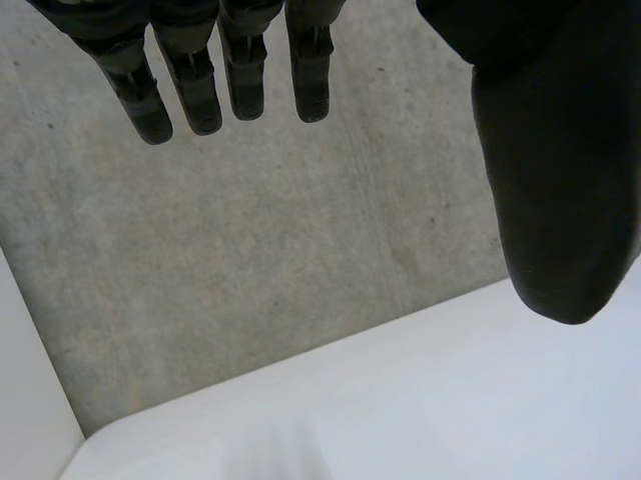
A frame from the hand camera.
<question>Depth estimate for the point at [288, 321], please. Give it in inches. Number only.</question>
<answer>26.8</answer>
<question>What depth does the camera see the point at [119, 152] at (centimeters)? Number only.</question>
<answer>60.0</answer>
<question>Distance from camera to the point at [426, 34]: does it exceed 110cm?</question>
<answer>No.</answer>
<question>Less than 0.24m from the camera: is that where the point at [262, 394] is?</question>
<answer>No.</answer>
